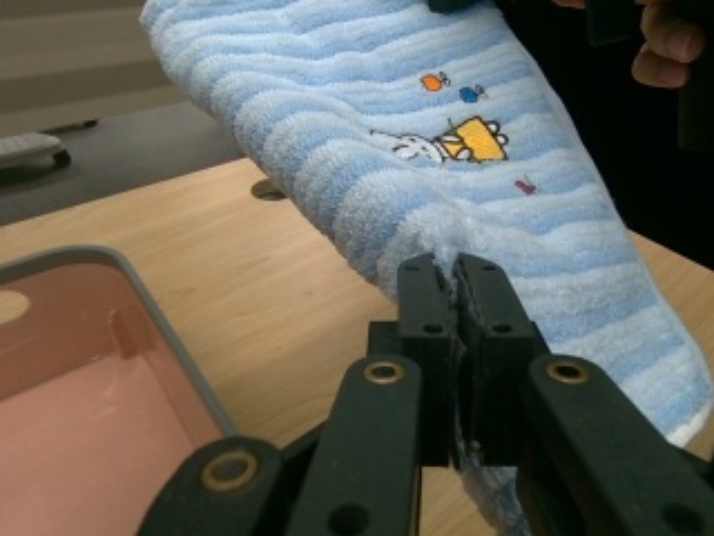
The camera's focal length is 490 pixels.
Work out how far the spot at pixel column 703, row 123 is from the camera's viewpoint. (Unit: centimetres) Write numbers in words. Answer: Twenty-one centimetres
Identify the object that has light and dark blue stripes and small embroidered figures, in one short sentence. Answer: It is a soft blue striped towel.
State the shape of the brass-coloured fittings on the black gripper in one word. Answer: Round
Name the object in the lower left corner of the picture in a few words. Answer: A pink plastic tub
How far back from the lens is the spot at pixel column 195, row 271 (centimetres)? Write numbers in words. Answer: Forty-three centimetres
Is the pink tub at column 59, row 369 set back farther from the camera than the spot at pixel column 244, row 242? Answer: No
